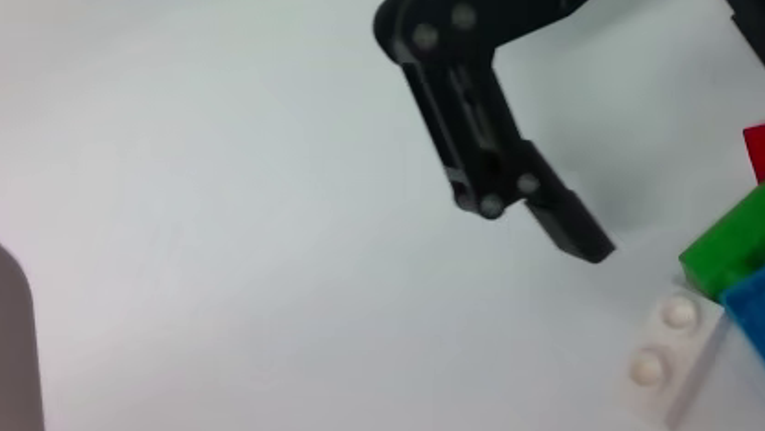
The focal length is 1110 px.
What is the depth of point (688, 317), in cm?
27.6
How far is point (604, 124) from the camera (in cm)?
32.0
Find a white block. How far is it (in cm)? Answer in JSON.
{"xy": [672, 352], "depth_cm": 27.4}
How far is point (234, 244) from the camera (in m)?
0.35
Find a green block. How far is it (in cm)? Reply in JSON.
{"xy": [762, 227], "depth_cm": 27.3}
